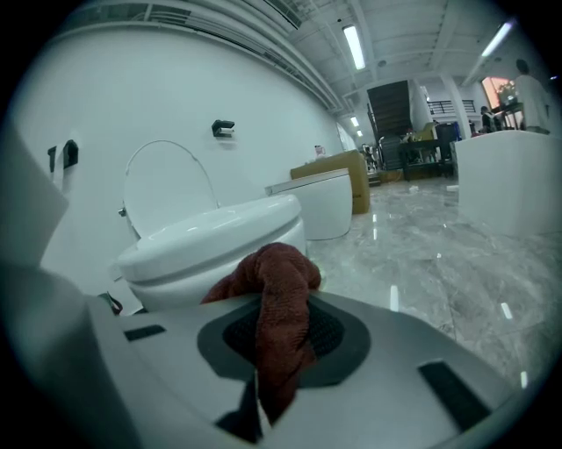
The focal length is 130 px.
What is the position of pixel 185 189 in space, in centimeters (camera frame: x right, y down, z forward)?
(-41.8, -14.3, 46.3)

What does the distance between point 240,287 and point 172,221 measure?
491mm

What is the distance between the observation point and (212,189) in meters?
0.536

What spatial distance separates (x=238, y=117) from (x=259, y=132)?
0.276 meters

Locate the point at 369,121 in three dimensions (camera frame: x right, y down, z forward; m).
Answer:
(3.165, -3.929, 3.786)

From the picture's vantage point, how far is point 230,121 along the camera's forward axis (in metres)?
0.880

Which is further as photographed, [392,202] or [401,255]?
[392,202]

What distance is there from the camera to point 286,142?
1585 millimetres

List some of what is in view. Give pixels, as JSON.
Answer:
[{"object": "toilet bowl", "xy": [210, 250]}, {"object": "dark red cloth", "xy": [277, 307]}]

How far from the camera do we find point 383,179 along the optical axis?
288.7 centimetres

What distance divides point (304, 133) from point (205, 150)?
5.807 ft

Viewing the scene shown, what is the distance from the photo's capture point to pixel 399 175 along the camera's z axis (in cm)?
265.9

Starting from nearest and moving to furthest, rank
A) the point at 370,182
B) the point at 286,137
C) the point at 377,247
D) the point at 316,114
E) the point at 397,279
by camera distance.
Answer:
the point at 397,279 → the point at 377,247 → the point at 286,137 → the point at 316,114 → the point at 370,182

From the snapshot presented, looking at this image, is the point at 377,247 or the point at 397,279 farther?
the point at 377,247

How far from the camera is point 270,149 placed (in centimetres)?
136.0

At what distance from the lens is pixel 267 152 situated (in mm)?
1316

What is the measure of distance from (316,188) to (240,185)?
0.635m

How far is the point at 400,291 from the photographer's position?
1.202 ft
